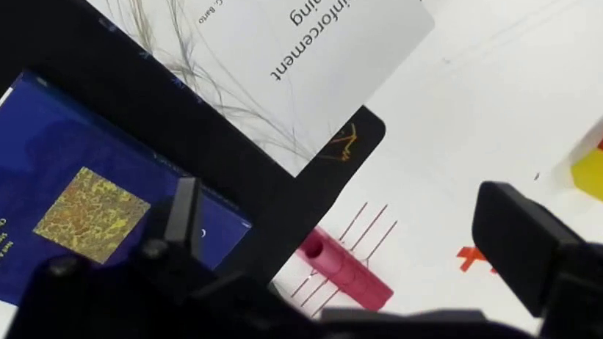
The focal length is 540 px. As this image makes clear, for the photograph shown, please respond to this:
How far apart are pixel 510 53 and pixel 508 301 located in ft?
1.339

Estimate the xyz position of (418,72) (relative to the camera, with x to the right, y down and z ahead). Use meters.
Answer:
(0.125, -0.106, 0.589)

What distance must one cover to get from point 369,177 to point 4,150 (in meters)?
0.382

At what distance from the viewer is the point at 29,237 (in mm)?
470

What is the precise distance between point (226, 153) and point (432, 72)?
248mm

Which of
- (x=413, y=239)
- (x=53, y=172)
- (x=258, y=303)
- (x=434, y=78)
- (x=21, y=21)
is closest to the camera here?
(x=258, y=303)

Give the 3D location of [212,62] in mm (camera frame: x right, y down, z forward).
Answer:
(-65, -78, 381)

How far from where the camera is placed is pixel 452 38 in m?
0.590

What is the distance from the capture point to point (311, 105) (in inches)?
17.23

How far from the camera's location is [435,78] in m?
0.603

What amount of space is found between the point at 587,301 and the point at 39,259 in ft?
1.601

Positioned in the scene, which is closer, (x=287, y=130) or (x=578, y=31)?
(x=287, y=130)

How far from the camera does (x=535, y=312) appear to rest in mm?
145

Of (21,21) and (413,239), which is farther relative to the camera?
(413,239)

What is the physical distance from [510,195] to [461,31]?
1.571 feet

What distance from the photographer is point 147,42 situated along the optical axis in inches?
13.89

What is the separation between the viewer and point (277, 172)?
561 millimetres

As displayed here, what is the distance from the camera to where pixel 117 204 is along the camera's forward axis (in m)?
0.492

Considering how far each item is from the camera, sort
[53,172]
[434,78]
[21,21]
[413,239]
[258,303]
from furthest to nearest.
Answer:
[413,239] → [434,78] → [53,172] → [21,21] → [258,303]

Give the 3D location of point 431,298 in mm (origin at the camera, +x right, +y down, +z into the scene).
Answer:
(177, 177, 774)

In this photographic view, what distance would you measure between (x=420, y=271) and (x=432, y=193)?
11.8 cm

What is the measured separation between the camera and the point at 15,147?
42.4cm

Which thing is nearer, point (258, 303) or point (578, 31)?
point (258, 303)
